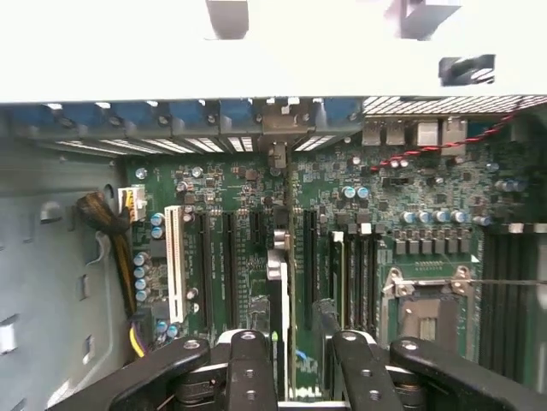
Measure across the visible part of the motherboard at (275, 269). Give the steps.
True size: about 29.2 cm
Opposite edges: (135, 290), (502, 236)
Size in the image = sqrt((502 - 135)^2 + (290 - 236)^2) = 371 px
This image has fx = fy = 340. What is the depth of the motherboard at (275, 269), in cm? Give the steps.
Distance = focal length * true size / size in the image = 340 * 29.2 / 371 = 26.8 cm
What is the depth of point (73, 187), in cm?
19.0
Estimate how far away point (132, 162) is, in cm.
25.0
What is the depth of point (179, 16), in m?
0.26
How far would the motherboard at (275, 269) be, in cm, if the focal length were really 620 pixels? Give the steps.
Distance = focal length * true size / size in the image = 620 * 29.2 / 371 = 48.8 cm
